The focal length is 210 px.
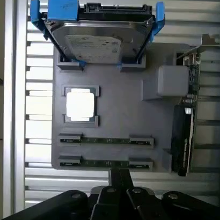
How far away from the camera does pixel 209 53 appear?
0.345 m

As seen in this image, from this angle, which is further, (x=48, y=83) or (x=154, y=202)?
(x=48, y=83)

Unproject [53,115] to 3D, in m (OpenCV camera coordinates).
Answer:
(-0.092, 0.008, 0.336)

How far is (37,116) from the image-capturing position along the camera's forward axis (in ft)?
1.132

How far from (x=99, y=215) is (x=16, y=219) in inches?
1.29

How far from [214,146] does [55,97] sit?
272 mm

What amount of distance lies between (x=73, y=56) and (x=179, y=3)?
0.196m

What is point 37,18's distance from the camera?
0.590ft

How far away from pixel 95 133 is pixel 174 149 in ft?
0.397

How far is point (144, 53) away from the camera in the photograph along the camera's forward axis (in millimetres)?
296

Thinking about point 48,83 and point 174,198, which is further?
point 48,83

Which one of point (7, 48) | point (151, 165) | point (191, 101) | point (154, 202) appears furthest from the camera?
point (7, 48)

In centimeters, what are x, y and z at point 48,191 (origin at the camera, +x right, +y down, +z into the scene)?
(-10.3, 13.6, 34.6)

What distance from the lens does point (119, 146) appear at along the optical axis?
0.336m

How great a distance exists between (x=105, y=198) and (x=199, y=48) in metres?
0.195

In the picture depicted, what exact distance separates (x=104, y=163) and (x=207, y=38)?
8.90 inches

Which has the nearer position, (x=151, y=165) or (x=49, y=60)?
(x=151, y=165)

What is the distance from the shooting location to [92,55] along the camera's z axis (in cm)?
28.0

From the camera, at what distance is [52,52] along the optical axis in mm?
341

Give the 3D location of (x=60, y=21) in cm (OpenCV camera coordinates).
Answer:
(-4.4, -7.8, 18.7)

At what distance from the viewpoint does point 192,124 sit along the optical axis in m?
0.263

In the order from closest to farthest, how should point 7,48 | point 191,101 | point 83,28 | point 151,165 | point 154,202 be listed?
point 154,202 < point 83,28 < point 191,101 < point 151,165 < point 7,48

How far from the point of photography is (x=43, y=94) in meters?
0.344
